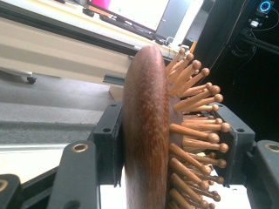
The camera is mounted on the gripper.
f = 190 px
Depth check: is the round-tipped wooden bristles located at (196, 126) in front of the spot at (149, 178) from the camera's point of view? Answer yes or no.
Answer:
No
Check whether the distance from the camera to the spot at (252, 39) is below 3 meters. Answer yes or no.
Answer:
Yes
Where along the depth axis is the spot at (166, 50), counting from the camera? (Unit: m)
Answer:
1.459 meters
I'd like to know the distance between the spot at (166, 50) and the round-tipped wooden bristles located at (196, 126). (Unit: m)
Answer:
1.442 meters
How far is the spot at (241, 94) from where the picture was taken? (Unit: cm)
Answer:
127.2 centimeters
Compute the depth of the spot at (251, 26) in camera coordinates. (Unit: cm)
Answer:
121.0 centimeters
